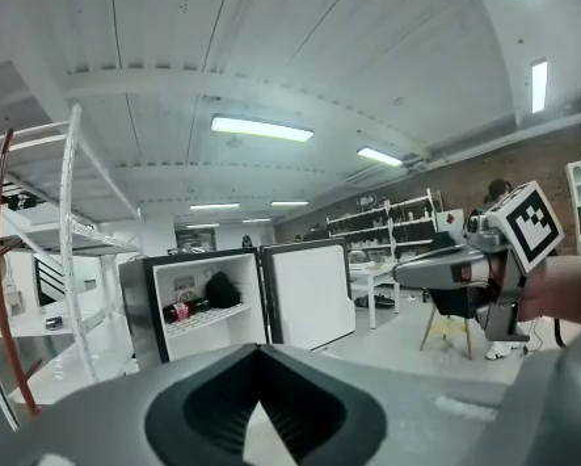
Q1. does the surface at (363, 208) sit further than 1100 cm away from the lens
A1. No

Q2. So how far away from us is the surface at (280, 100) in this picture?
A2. 191.8 cm

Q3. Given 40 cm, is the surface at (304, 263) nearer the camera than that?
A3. No

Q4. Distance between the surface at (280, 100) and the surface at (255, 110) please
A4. 40.0 cm

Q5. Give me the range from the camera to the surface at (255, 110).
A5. 216.3 cm

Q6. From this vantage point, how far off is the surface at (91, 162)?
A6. 72.1 cm

